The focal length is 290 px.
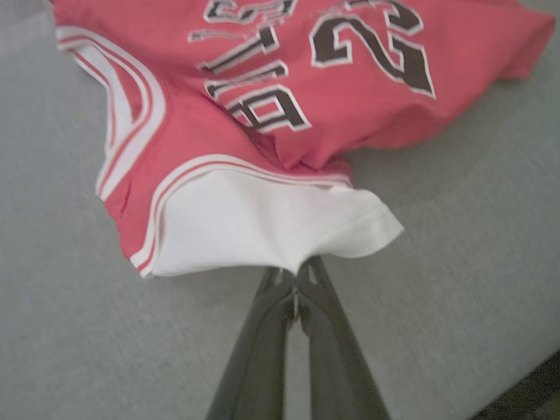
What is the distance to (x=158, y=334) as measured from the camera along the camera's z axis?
18.4cm

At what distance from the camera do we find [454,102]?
0.587ft

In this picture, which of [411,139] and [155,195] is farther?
[411,139]

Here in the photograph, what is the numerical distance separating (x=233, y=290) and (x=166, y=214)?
0.241 feet

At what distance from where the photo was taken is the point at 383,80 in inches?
6.48

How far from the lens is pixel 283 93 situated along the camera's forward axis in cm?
16.6

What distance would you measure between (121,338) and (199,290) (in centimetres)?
5.8

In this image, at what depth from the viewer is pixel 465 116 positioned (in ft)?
0.725

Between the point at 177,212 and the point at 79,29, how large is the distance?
0.573 ft

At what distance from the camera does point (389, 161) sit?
8.36 inches

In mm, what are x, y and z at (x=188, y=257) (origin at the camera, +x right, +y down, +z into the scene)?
(-44, 23, 138)

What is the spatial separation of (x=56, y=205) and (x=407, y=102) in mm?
258

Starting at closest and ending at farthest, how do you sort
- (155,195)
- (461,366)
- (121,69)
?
(155,195) < (461,366) < (121,69)

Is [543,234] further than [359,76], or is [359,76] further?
[543,234]

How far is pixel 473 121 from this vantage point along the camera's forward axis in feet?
0.720

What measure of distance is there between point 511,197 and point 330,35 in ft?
0.568

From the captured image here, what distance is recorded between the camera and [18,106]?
253 mm

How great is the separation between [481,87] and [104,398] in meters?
0.319

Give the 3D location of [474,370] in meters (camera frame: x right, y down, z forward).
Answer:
(0.129, 0.107, 0.175)

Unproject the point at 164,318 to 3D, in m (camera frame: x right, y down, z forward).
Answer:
(-0.076, 0.072, 0.187)

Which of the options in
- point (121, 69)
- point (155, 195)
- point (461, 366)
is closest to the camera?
point (155, 195)

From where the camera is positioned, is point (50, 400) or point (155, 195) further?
point (50, 400)

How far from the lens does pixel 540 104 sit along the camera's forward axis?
22.3 centimetres
